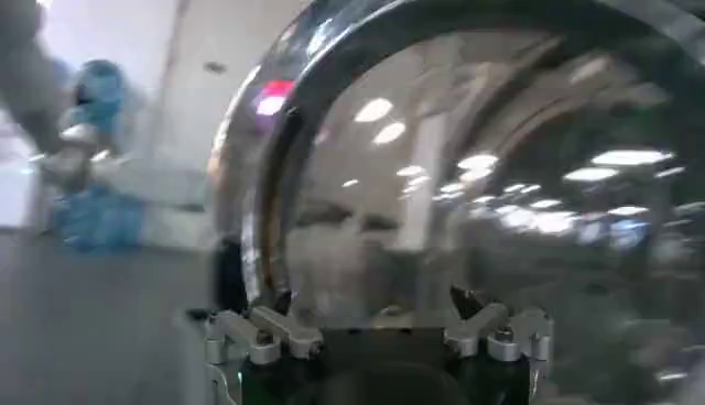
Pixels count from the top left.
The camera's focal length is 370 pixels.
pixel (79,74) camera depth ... 171.9 cm
